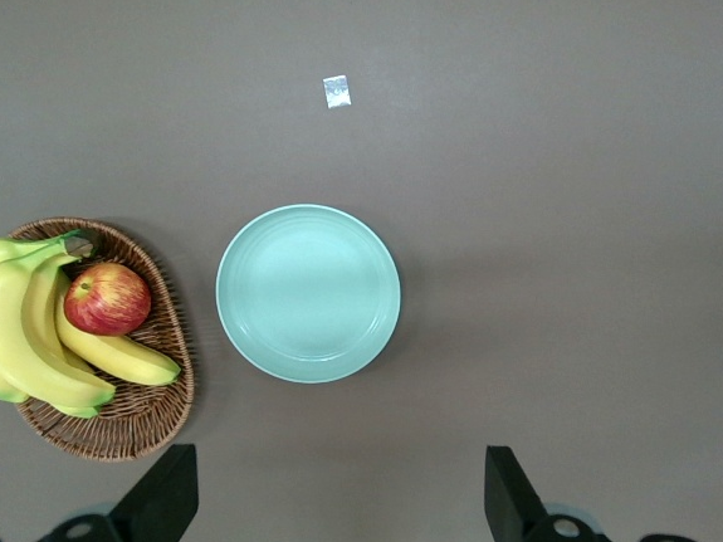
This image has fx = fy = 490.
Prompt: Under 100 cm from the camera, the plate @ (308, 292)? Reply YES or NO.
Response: YES

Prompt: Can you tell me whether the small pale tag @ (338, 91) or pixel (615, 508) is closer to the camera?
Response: small pale tag @ (338, 91)

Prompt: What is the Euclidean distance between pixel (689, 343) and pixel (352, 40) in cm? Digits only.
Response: 50.5

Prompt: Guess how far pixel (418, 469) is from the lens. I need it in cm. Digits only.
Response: 59.1

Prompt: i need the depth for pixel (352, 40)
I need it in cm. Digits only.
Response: 49.4

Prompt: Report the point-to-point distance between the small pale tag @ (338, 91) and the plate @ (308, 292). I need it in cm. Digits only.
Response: 21.6

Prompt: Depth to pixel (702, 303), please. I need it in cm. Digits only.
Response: 54.0

